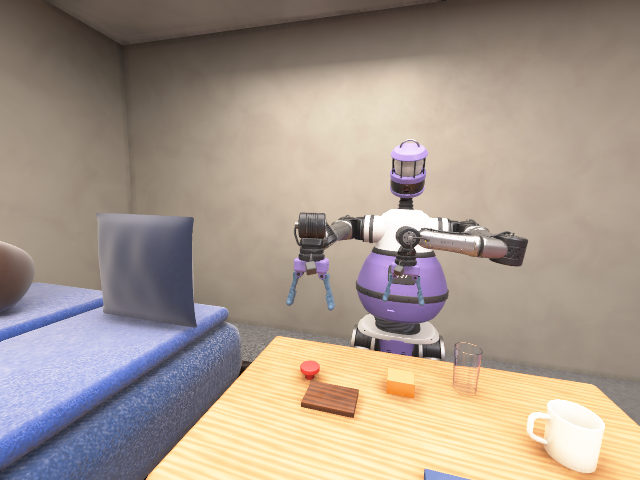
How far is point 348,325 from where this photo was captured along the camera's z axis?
259.3cm

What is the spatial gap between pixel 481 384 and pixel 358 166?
189.3cm

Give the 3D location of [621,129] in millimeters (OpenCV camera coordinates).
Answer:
(2017, -739, 1935)

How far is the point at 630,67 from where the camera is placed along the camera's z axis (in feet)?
6.187

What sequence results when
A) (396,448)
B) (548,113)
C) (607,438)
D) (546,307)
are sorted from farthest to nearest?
(546,307), (548,113), (607,438), (396,448)

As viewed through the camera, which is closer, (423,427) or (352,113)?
(423,427)

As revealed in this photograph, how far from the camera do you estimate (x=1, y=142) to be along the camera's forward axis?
203.2cm

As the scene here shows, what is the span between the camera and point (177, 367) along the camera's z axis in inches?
46.95

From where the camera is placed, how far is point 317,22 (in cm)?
235.6

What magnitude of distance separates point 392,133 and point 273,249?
4.701 feet

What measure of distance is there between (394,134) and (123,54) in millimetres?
2786

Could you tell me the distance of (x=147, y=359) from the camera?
1.087 metres

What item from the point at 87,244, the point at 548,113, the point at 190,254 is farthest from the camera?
the point at 87,244

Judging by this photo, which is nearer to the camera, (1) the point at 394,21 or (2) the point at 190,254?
(2) the point at 190,254

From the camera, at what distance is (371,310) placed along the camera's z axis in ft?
4.334

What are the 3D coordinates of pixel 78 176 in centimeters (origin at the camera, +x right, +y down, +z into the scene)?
(-211.5, -55.6, 253.3)

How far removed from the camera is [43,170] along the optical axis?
7.485ft

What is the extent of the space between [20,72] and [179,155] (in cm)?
115.5

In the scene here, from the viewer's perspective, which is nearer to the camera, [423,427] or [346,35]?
[423,427]

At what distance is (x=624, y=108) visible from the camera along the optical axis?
1.918 m

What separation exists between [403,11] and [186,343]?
104.82 inches

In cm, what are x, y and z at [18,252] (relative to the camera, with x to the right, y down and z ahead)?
(-146.1, 6.1, 140.2)

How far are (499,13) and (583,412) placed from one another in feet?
8.286
